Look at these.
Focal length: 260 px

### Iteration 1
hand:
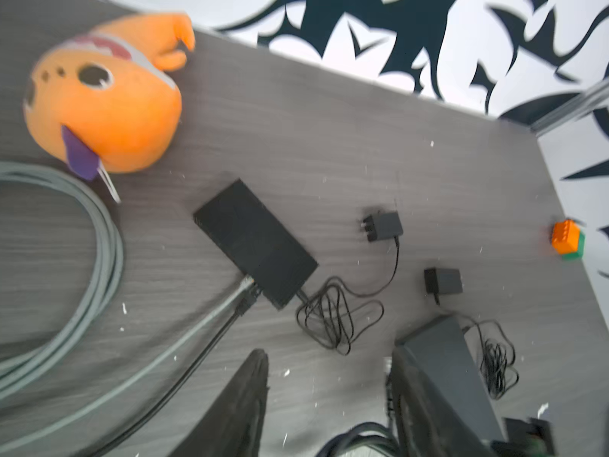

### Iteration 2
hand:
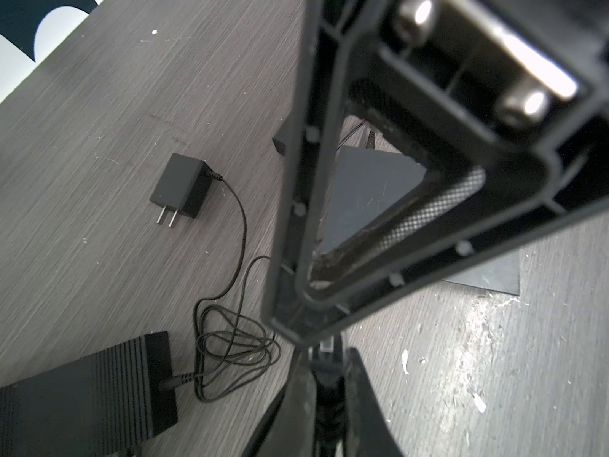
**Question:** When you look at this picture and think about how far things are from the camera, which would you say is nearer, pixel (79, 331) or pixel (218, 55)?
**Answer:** Pixel (79, 331)

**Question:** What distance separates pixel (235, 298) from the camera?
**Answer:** 0.240 metres

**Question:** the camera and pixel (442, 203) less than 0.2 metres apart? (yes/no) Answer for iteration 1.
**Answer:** No

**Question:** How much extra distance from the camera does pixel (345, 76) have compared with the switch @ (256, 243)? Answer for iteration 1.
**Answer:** 0.169 metres

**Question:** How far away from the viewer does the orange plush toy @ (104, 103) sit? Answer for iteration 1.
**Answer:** 0.225 metres

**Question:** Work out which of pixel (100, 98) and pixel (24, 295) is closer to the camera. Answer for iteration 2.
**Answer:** Pixel (24, 295)

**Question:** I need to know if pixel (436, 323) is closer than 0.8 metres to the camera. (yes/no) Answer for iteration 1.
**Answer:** Yes

